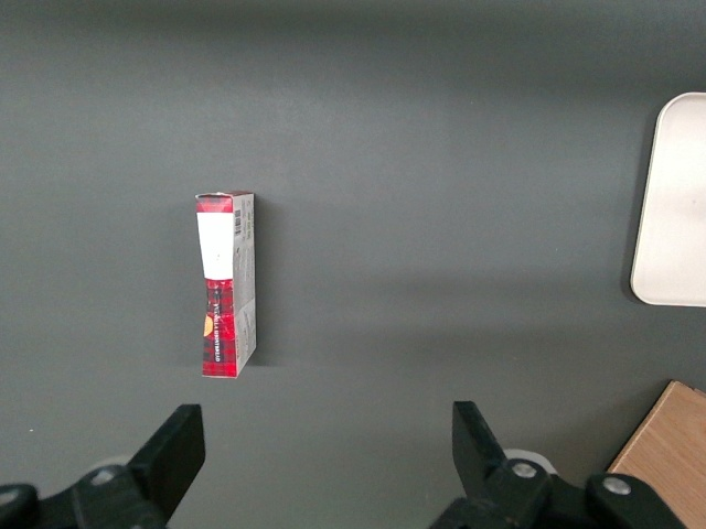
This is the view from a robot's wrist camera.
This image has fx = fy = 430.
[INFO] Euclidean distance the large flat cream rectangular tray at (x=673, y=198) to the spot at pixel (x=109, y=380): 75.6 centimeters
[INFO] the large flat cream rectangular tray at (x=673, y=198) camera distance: 52.4 centimeters
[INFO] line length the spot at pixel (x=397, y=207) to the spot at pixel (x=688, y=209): 36.2 centimeters
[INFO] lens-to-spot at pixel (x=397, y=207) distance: 52.6 centimeters
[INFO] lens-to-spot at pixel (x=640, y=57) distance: 49.4 centimeters
